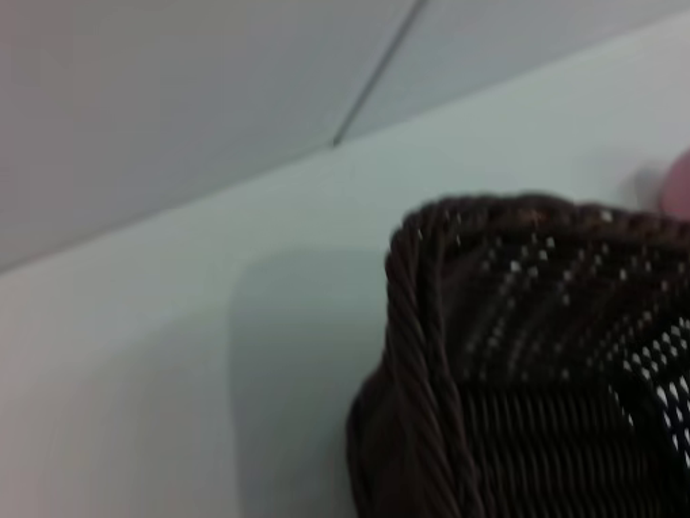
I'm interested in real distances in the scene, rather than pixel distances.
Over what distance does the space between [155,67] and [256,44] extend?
0.132ft

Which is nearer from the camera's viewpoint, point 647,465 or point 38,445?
point 38,445

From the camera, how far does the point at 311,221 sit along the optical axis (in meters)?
0.382

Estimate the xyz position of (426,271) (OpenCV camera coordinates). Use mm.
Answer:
(27, 4, 272)

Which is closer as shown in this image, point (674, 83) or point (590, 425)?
point (590, 425)

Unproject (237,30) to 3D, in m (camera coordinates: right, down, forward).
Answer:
(-0.035, -0.074, 0.269)

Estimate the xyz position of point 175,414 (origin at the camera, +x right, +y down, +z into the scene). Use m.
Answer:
(-0.063, 0.058, 0.306)

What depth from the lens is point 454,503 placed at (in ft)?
0.747

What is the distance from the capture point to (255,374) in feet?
1.075

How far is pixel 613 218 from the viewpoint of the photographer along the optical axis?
0.322 metres

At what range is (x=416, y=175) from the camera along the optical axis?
1.398ft

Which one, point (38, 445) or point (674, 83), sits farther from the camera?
point (674, 83)

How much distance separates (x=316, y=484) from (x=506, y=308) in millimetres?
104

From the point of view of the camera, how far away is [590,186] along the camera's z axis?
47.5cm

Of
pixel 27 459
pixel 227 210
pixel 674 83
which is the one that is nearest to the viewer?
pixel 27 459

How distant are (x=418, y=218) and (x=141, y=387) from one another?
0.121 meters

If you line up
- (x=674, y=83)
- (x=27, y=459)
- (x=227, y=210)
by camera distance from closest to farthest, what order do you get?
(x=27, y=459)
(x=227, y=210)
(x=674, y=83)

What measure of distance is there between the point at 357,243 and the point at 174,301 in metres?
0.096

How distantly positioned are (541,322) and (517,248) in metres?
0.054

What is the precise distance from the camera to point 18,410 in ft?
0.935

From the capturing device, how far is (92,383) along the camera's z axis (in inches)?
11.83

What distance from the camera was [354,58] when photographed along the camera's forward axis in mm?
339

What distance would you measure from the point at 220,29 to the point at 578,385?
0.231m
